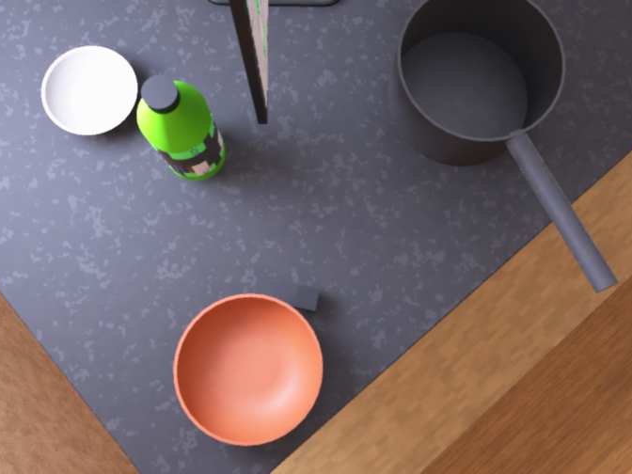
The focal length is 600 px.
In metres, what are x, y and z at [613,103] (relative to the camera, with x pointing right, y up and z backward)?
(0.347, 0.155, -0.685)

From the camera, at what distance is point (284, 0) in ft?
2.27

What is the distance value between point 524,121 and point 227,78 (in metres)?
0.34

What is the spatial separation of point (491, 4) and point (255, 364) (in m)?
0.46

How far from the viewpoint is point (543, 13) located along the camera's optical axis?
1.967 ft

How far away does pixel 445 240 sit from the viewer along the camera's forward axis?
65.6 centimetres

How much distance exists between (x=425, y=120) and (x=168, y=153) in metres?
0.25

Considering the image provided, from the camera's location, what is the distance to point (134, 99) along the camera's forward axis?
2.126 feet

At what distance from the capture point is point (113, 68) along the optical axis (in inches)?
26.41

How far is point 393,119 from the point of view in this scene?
67.3 cm

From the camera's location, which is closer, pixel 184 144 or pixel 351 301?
pixel 184 144

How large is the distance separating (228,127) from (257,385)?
0.933ft

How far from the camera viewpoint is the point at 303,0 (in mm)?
691

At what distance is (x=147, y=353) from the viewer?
2.074 ft

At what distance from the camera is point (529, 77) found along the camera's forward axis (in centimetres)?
66.9

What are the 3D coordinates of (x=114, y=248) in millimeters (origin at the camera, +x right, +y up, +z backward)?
(-217, -13, -650)

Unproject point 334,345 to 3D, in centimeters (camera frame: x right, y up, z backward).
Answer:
(2.0, -11.6, -63.5)

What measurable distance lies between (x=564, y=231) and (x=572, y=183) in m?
0.14

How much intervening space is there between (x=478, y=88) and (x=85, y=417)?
87.2 centimetres
